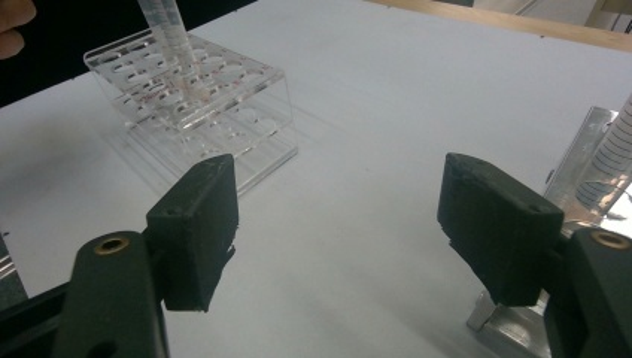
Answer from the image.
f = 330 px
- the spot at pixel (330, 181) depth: 0.239 meters.
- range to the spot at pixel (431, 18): 0.418 meters.
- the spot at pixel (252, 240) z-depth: 0.209 meters.
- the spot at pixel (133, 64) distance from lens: 0.248 meters.
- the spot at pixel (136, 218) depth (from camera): 0.231 meters.
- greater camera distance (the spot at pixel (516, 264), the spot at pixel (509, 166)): The spot at pixel (509, 166).
